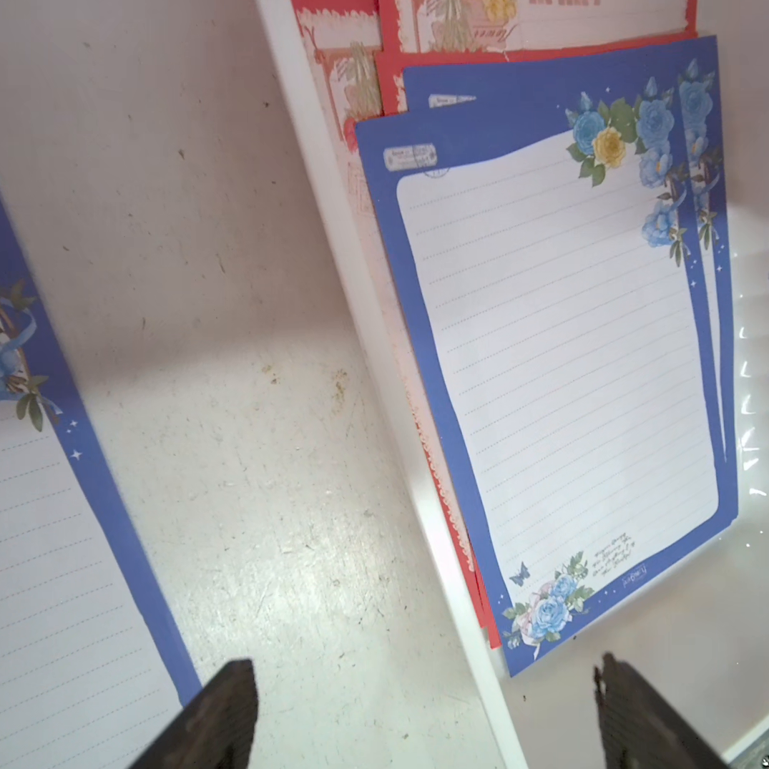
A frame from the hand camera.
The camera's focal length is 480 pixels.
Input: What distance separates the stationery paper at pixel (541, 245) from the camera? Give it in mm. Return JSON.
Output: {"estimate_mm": 224}
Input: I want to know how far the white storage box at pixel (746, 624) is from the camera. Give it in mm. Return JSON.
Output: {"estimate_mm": 275}
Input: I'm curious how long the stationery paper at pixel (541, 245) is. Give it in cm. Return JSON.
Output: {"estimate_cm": 24.3}
